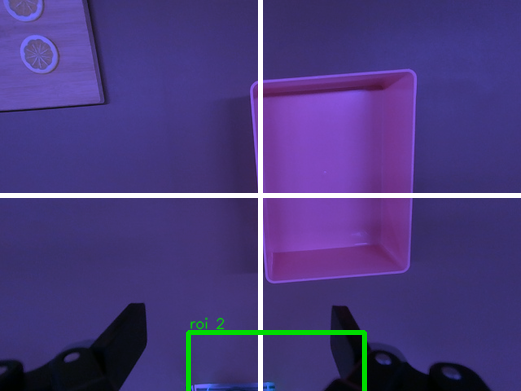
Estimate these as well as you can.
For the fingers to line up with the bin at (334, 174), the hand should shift 14.6 cm right.
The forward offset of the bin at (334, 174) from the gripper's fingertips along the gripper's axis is 42.2 cm.
